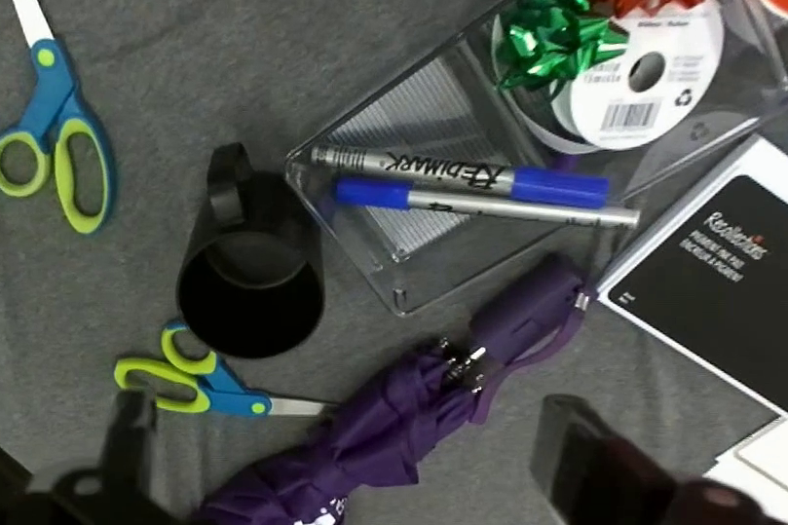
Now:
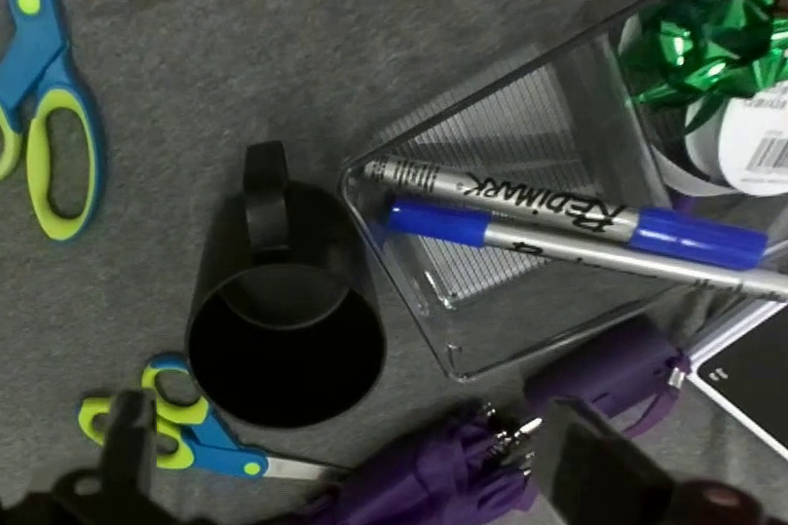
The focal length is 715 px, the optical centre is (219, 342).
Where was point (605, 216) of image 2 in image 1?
[490, 176]
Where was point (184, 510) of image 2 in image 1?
[210, 449]
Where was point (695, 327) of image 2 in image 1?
[605, 260]
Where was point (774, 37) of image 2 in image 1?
[582, 33]
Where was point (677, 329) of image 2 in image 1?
[590, 263]
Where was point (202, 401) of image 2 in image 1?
[211, 354]
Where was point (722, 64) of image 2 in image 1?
[556, 54]
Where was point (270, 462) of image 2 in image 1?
[273, 402]
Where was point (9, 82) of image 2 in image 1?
[37, 117]
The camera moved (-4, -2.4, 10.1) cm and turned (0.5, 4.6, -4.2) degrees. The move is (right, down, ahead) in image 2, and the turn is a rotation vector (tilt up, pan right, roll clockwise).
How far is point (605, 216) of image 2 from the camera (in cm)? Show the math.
Match in image 1: (490, 176)
Lens distortion: small
Corrected for the turn = (490, 176) rotated by (-0.5, -4.6, 4.2) degrees = (437, 205)
Shift in x = 437 - 605 = -168 px
Pixels from centre = 437 - 219 = 218 px
Depth = (focal length * move right - pixels from centre * move ahead) / shift = (715 * (-4) - 218 * 10.1) / (-168) = (-2860 - 2201.8) / (-168) = -5061.8 / (-168) = 30.1 cm
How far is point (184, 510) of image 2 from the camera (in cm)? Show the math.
Match in image 1: (210, 449)
Lens distortion: small
Corrected for the turn = (210, 449) rotated by (-0.5, -4.6, 4.2) degrees = (144, 453)
Shift in y = 453 - 510 = -57 px
Pixels from centre = 453 - 342 = 111 px
Depth = (focal length * move down - pixels from centre * move ahead) / shift = (715 * (-2.4) - 111 * 10.1) / (-57) = (-1716 - 1121.1) / (-57) = -2837.1 / (-57) = 49.8 cm
